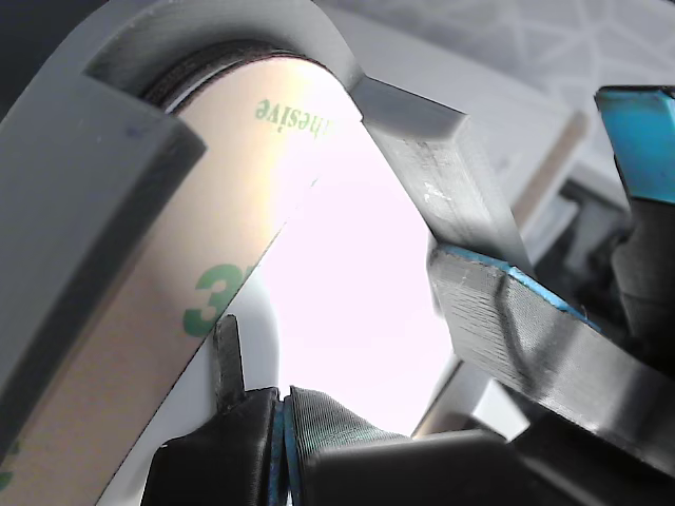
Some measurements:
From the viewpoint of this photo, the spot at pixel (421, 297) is 161 mm away.
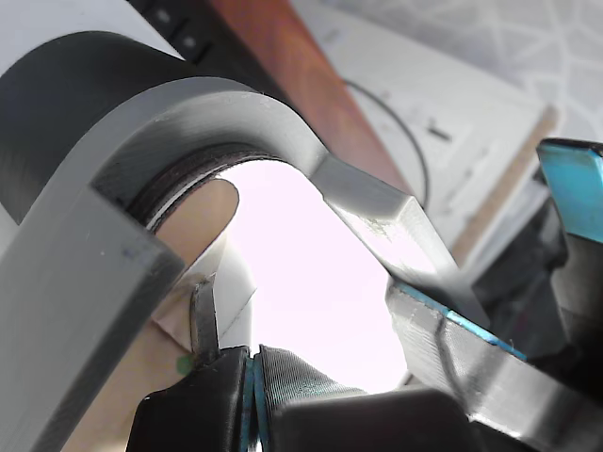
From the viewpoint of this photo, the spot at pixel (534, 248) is 2060 mm away.
